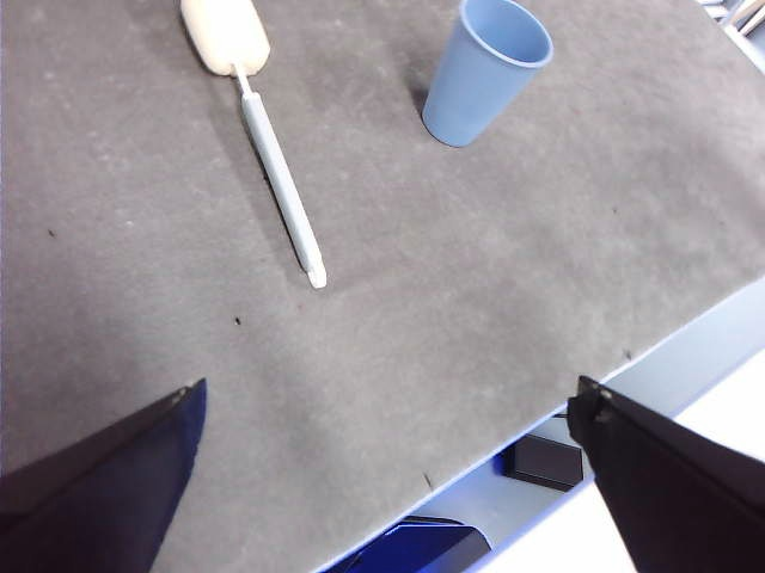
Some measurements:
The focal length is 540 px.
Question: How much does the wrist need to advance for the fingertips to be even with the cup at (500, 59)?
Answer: 32.3 cm

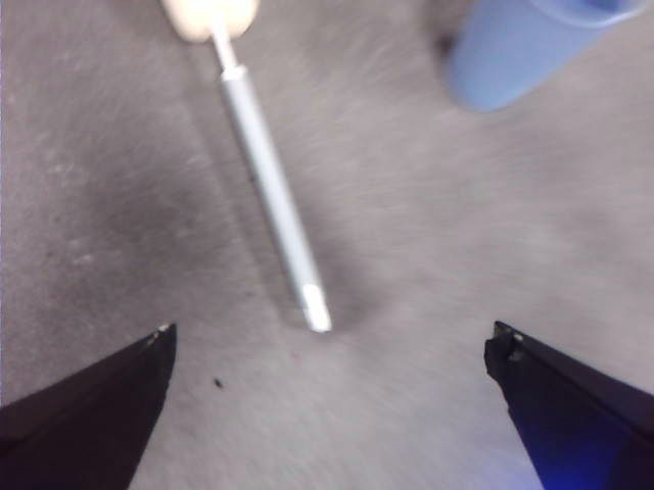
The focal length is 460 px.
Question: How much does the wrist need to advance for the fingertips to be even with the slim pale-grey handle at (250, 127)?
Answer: 17.2 cm

